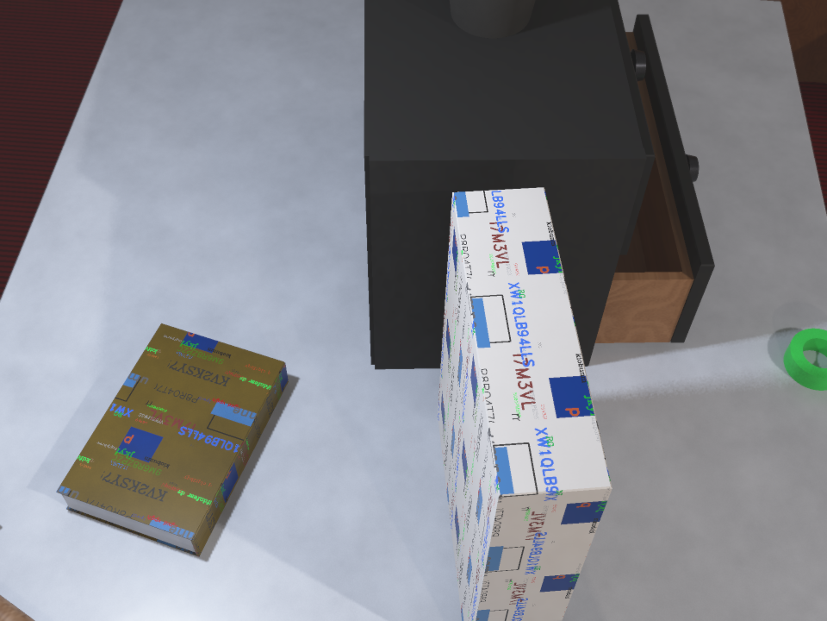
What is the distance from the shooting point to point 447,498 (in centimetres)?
82.1

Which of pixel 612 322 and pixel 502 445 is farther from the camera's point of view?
pixel 612 322

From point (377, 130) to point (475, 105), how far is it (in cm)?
7.5

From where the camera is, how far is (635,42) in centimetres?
101.2

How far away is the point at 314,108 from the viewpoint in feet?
3.593

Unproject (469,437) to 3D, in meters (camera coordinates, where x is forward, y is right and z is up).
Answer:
(0.639, 0.035, -0.080)

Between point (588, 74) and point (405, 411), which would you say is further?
point (405, 411)

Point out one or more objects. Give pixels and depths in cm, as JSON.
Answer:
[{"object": "box", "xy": [515, 413], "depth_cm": 55.0}]

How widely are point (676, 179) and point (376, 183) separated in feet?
1.008

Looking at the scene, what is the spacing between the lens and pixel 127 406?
83.3 cm

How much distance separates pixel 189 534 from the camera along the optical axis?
76.8cm

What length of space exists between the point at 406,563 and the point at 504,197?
1.022 ft

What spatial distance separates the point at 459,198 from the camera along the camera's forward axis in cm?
64.3

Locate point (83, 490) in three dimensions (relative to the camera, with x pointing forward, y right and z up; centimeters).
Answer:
(78.8, -25.6, -14.0)

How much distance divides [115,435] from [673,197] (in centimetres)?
51.4

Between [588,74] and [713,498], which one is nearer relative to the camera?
[588,74]

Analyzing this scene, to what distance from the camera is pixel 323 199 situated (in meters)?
1.016

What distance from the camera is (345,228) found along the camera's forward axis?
0.993 meters
